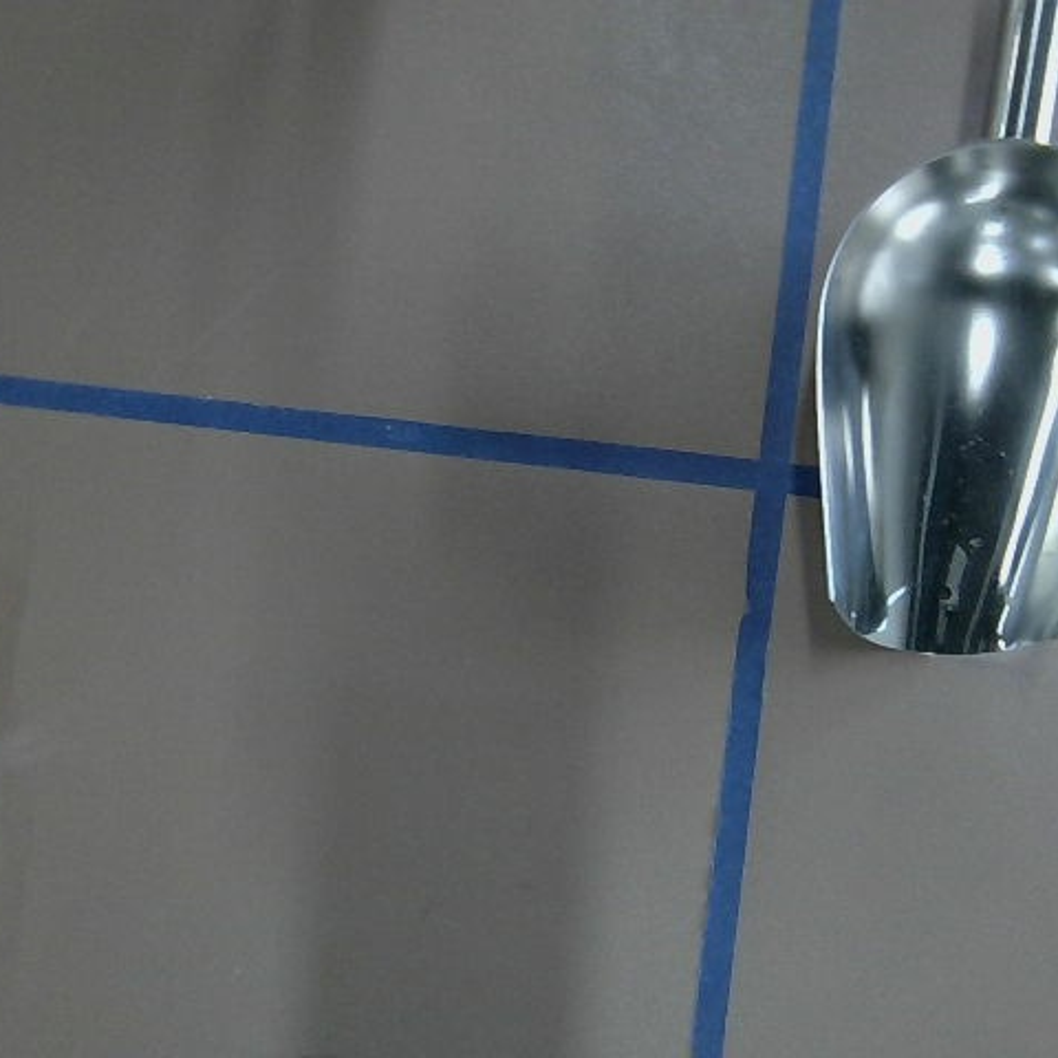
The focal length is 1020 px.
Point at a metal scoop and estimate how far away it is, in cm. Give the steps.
Location: (999, 296)
Endpoints: (907, 649), (1055, 95)
Size in pixels = √((1055 - 907)² + (649 - 95)²) = 573 px
True size ≈ 16.4 cm
Depth = focal length · true size / size in pixels = 1020 · 16.4 / 573 = 29.2 cm
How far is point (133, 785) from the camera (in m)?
0.334
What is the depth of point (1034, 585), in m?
0.294
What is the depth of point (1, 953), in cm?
33.3
